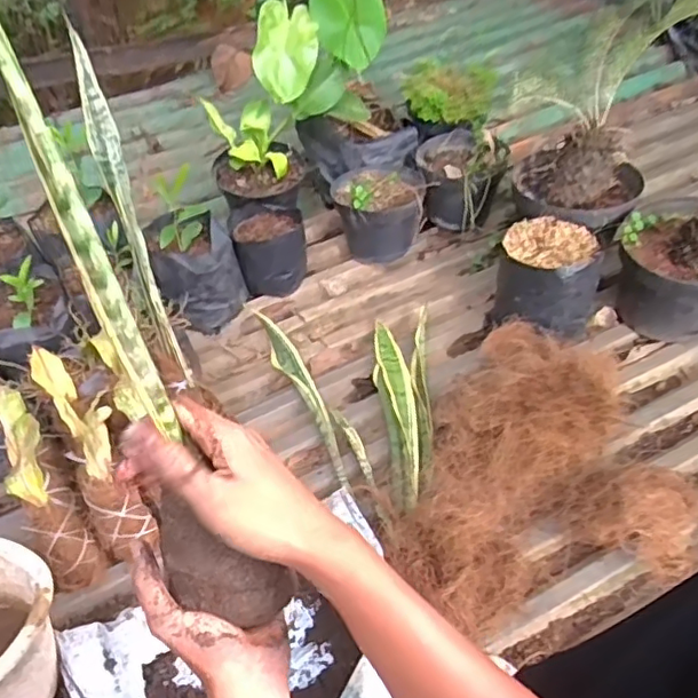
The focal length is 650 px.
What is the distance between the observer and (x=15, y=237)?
1135 millimetres

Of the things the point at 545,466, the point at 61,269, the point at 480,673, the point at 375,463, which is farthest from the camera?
the point at 61,269

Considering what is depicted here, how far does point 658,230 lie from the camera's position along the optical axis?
1.08m

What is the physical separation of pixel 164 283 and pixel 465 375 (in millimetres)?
519

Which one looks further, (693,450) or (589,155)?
(589,155)

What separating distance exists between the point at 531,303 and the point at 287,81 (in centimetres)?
55.2

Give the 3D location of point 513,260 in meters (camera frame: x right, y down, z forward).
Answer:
(0.254, -0.124, 1.061)

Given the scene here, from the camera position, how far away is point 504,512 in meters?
0.81

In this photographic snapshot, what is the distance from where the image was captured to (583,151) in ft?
3.58

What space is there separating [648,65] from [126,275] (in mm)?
1304

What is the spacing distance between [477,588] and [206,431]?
0.50 metres

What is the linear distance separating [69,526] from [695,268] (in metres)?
0.96

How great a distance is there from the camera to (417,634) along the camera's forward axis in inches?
14.08

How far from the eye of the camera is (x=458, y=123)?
1.32m

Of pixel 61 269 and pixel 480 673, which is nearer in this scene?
pixel 480 673

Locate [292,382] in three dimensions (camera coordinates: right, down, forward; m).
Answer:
(-0.093, 0.063, 1.056)

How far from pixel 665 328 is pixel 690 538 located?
15.01 inches

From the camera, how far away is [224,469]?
36.8 centimetres

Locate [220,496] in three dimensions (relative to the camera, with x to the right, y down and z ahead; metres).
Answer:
(-0.072, 0.084, 0.351)

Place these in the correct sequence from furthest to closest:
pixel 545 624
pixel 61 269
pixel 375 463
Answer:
pixel 61 269 > pixel 375 463 > pixel 545 624

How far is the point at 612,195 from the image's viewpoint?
119.5 cm

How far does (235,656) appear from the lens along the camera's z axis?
0.39 m

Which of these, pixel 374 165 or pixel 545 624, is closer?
pixel 545 624
